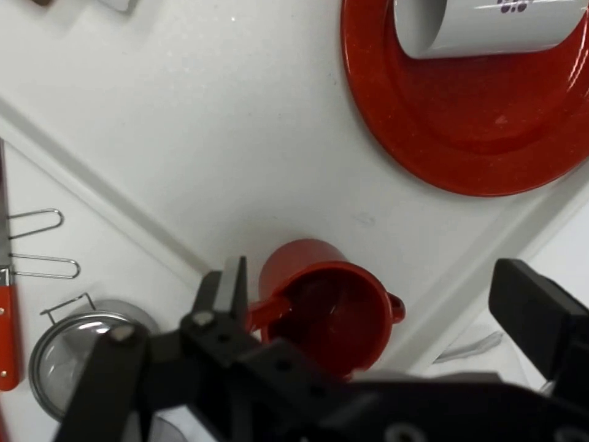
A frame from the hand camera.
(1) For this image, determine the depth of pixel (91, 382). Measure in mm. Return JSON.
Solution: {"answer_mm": 91}
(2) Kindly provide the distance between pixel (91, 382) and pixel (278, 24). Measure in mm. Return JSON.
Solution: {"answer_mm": 300}
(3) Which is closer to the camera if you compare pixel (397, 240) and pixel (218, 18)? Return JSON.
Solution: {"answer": "pixel (218, 18)"}
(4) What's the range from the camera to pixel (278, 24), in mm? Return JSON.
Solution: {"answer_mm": 331}
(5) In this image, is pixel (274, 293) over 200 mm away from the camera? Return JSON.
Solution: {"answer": true}
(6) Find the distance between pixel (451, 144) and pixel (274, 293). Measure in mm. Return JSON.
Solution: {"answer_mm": 188}
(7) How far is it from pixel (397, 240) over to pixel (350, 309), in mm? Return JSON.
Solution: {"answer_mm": 72}
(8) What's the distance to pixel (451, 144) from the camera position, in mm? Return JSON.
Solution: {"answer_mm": 360}
